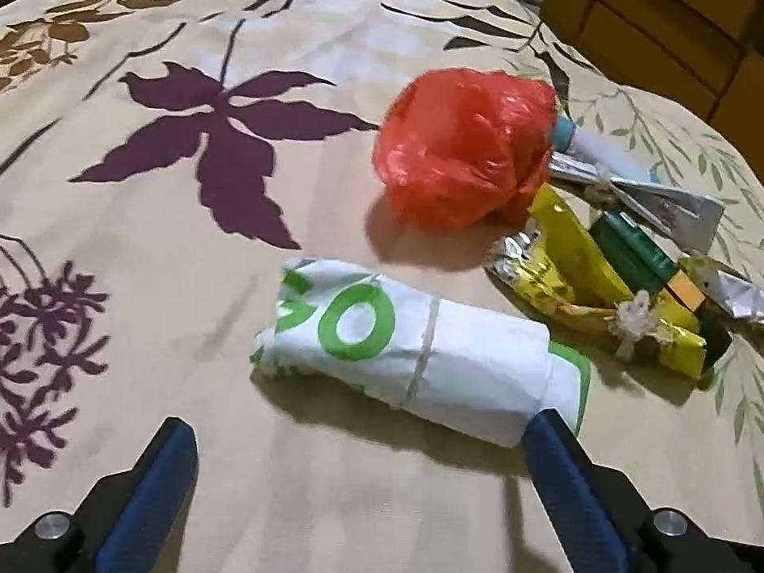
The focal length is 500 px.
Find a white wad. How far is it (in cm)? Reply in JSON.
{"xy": [418, 354], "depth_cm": 11.8}
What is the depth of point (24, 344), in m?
0.13
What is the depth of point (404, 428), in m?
0.13
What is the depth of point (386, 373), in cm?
11.8
